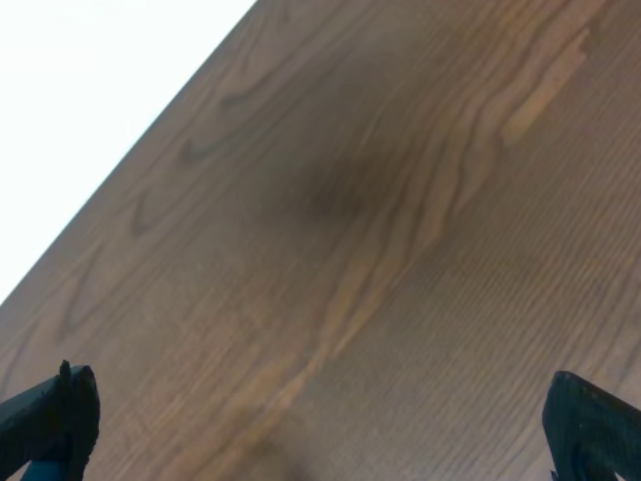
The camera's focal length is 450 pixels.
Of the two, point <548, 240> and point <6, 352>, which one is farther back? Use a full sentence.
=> Depth comparison of point <548, 240> and point <6, 352>: the farther is point <6, 352>.
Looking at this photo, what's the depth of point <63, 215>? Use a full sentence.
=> The camera sees point <63, 215> at a depth of 52.3 centimetres.
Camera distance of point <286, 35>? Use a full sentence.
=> The image puts point <286, 35> at a depth of 49.9 centimetres.
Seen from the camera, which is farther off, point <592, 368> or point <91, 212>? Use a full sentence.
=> Between point <592, 368> and point <91, 212>, the greater distance from the camera belongs to point <91, 212>.
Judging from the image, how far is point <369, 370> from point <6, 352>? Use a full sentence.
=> The vector from point <369, 370> to point <6, 352> has a length of 42.1 centimetres.
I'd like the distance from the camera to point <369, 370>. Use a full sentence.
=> The estimated depth of point <369, 370> from the camera is 35.5 centimetres.
